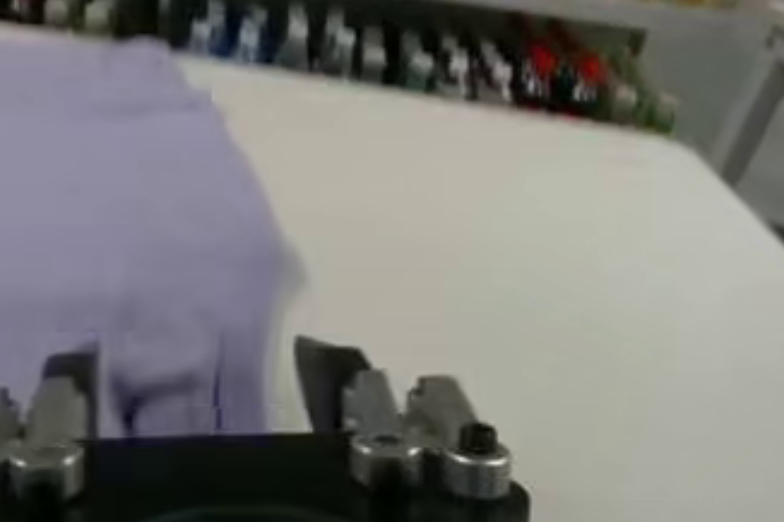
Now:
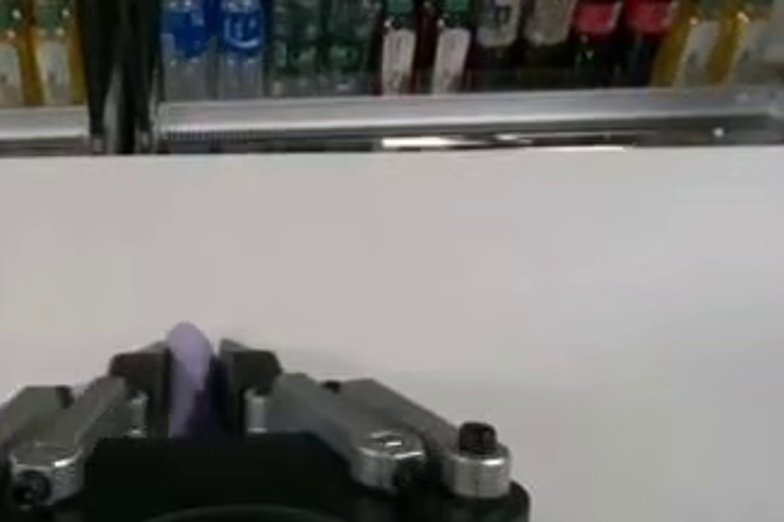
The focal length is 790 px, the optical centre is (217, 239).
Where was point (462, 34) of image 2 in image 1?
hidden
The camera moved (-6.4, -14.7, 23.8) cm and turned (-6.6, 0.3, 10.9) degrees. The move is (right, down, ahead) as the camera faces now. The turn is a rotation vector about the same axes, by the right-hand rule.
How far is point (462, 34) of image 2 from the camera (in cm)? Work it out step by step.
In image 1: hidden, so can't triangulate
Depth by eye ~ 110.1 cm
